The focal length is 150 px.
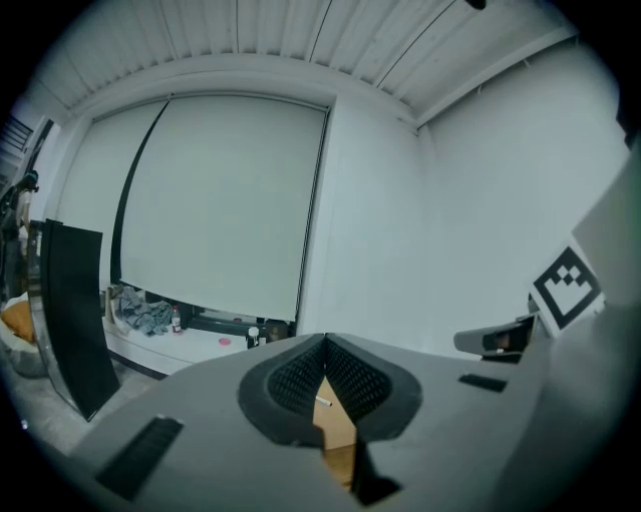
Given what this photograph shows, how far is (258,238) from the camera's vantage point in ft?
3.346

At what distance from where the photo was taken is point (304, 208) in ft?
3.611

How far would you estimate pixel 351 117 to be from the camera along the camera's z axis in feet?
3.477

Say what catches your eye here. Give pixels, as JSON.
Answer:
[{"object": "marker pen", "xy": [323, 401]}]

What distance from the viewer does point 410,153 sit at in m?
1.225

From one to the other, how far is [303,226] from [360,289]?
1.993 feet

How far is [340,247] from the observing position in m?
0.999

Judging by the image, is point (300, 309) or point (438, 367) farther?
point (300, 309)

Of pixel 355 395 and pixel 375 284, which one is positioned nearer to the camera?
pixel 355 395

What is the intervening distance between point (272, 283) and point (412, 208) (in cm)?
130.8

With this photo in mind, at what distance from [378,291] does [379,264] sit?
0.664ft

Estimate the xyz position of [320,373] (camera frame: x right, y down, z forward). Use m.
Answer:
(0.000, 0.087, 0.096)

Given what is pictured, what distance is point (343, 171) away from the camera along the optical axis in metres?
1.019

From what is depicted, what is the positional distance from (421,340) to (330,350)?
1520mm

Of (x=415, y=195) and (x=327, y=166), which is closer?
(x=327, y=166)

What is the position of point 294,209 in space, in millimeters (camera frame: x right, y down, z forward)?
(-192, -341, 1083)

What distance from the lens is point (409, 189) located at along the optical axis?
118.4 cm

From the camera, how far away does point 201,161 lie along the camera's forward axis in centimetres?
91.9
